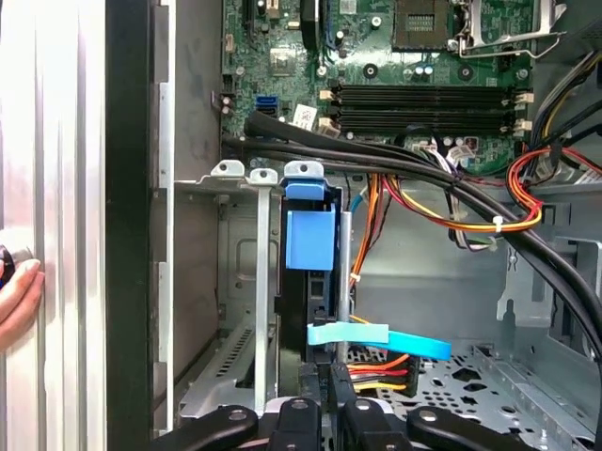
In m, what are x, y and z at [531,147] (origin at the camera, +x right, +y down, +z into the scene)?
(0.178, -0.063, 0.284)

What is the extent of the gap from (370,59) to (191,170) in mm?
170

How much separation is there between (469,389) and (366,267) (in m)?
0.121

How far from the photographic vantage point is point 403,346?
0.530 feet

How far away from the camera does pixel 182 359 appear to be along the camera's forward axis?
0.231m

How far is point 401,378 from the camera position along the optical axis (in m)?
0.176

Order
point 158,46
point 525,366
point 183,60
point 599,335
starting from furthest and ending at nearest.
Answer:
point 525,366 > point 183,60 > point 599,335 > point 158,46

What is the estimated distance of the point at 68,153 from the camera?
338 mm

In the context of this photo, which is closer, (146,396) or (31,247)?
(146,396)

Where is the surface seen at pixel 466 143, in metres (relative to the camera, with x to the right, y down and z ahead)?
(0.130, -0.068, 0.292)

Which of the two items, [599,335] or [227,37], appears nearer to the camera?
[599,335]

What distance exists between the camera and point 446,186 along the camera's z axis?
9.55 inches

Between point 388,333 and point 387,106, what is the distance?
0.198m

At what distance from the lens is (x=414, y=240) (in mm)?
323

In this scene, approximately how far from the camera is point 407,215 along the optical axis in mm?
323

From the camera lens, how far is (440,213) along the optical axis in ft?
1.018

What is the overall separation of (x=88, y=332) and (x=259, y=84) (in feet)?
0.900
